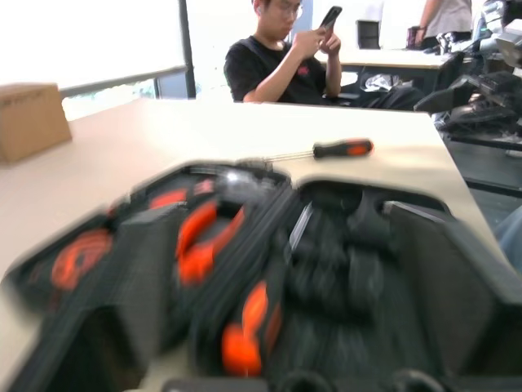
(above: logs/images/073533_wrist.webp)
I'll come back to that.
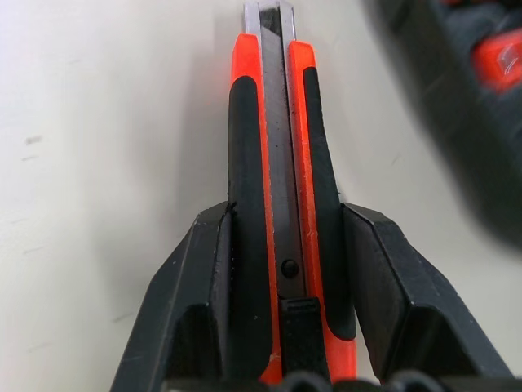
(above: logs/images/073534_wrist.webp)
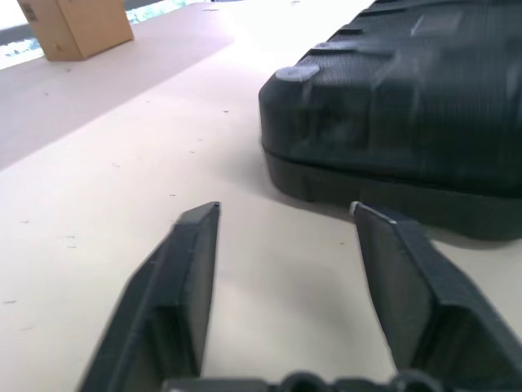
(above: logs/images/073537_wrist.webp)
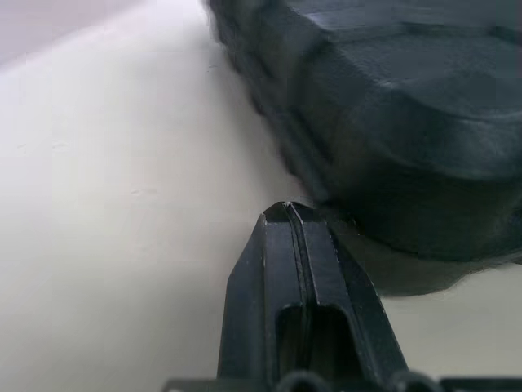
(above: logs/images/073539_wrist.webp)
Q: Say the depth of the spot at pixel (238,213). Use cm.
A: 12.4 centimetres
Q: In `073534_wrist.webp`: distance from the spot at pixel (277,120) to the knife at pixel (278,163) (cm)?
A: 1.4 centimetres
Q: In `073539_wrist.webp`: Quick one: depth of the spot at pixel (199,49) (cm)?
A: 22.6 centimetres
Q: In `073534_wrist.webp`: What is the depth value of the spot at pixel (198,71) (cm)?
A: 11.4 centimetres
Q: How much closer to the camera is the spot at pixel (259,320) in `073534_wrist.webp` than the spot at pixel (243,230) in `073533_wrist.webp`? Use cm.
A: 18.2 centimetres
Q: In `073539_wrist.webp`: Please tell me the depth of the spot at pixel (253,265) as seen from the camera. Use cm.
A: 6.7 centimetres
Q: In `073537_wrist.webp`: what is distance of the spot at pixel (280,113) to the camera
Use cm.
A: 15.1 centimetres
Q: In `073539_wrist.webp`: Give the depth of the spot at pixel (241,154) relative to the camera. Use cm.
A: 15.0 centimetres
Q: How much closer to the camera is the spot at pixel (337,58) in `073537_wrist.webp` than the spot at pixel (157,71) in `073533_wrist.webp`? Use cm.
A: 114.0 centimetres
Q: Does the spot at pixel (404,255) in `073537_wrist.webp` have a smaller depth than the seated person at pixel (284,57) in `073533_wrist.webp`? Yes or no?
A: yes
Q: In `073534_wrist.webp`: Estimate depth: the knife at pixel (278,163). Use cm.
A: 9.4 centimetres
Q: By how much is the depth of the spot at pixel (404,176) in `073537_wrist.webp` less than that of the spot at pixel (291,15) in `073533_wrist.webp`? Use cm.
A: 95.5 centimetres
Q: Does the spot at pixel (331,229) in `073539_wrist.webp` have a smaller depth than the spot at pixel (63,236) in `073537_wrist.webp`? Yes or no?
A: yes
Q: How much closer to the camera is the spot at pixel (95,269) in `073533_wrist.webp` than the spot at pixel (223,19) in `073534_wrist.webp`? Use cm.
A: 5.3 centimetres
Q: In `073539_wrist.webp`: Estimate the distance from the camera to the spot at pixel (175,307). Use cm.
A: 9.6 centimetres
